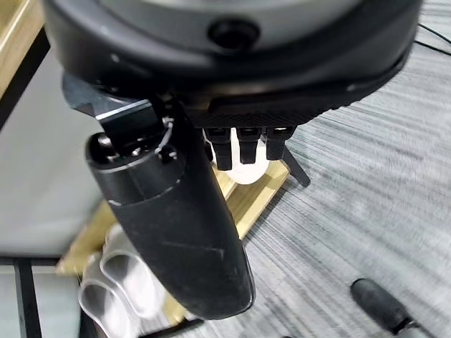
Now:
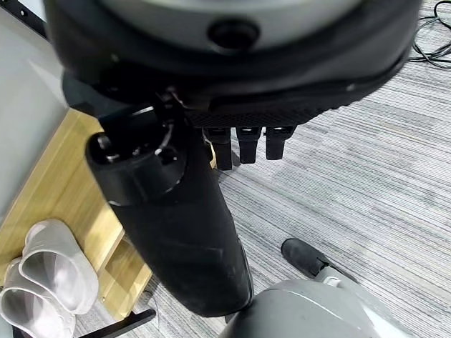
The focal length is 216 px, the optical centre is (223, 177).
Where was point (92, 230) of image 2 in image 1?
hidden
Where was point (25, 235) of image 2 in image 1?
[105, 233]
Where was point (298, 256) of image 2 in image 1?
[372, 301]
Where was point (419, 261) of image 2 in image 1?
out of view
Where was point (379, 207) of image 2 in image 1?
out of view
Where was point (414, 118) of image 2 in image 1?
out of view
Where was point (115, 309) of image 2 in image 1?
[170, 311]
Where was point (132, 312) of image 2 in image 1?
[184, 317]
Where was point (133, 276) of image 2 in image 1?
hidden
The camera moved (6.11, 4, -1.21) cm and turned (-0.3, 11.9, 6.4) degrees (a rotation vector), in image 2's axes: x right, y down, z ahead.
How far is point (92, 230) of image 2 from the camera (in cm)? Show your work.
In image 1: hidden, so can't triangulate
Depth ≈ 43.6 cm
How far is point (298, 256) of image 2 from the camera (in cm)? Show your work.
In image 1: (372, 301)
Lens distortion: small
Corrected for the turn = (372, 301) rotated by (0.3, -11.9, -6.4) degrees = (324, 273)
Shift in x = 324 − 298 = 26 px
Pixels from centre = 324 − 223 = 101 px
Depth = (focal length × move right − pixels from centre × move ahead) ÷ shift = (216 × 6.11 − 101 × (-1.21)) ÷ 26 = (1319.76 − (-122.21)) ÷ 26 = 1441.97 ÷ 26 = 55.5 cm
